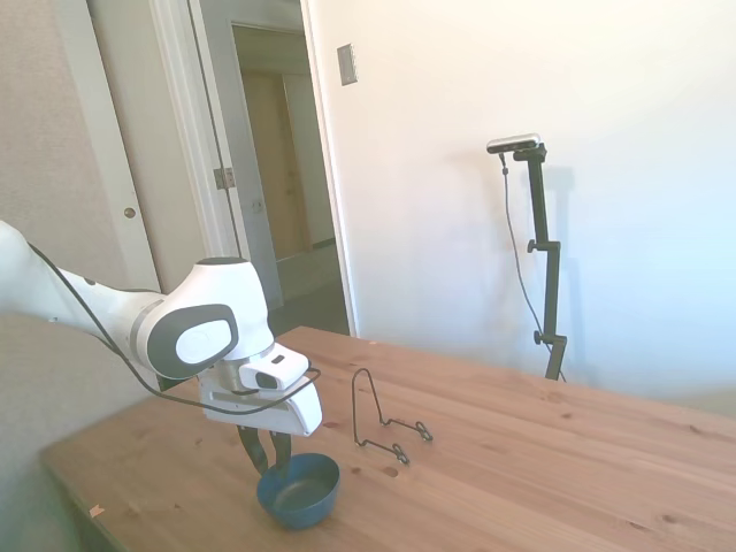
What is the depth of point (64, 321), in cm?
53.8
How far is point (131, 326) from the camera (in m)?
0.551
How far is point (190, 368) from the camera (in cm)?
53.2
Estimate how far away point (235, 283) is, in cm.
58.4
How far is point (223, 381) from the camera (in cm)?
62.4
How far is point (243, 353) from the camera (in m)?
0.604
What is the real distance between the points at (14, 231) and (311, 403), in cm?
38.5
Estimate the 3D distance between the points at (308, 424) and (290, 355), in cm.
9.7
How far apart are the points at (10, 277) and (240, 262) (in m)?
0.243
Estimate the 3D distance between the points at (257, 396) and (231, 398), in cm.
5.1
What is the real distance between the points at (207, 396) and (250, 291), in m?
0.204
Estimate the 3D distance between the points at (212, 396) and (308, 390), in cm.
16.8
